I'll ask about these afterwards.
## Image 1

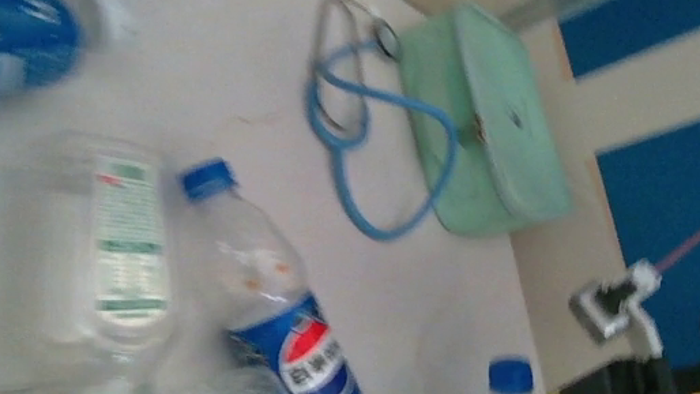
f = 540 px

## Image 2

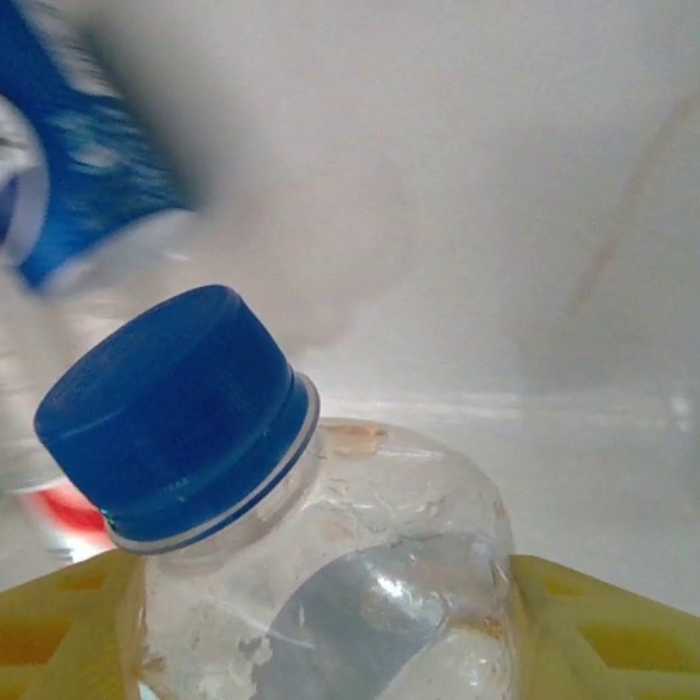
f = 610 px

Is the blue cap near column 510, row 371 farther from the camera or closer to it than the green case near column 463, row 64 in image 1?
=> closer
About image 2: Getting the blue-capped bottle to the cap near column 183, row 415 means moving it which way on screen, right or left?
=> left
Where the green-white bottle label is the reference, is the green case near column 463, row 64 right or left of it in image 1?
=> right
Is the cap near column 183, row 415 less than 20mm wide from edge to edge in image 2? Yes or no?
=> no
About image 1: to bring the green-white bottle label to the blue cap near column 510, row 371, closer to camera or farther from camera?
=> farther
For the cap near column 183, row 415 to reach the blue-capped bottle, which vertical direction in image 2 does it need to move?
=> down
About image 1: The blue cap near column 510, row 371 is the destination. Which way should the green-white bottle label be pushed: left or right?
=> right
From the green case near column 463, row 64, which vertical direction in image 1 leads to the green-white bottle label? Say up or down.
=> down
